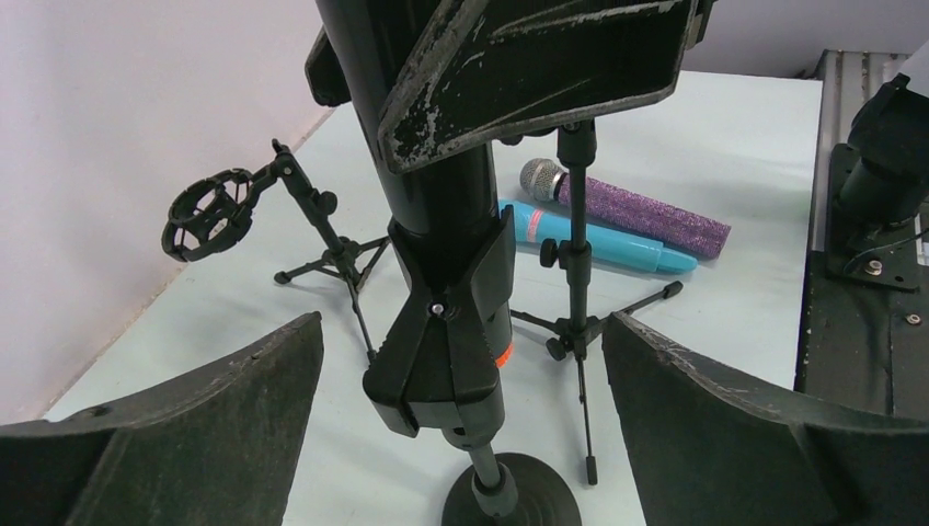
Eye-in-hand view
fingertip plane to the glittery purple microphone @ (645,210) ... 29 cm.
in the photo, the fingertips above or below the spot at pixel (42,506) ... Above.
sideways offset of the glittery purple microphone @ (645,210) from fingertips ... Right by 19 cm.
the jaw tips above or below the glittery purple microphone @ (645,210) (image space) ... Below.
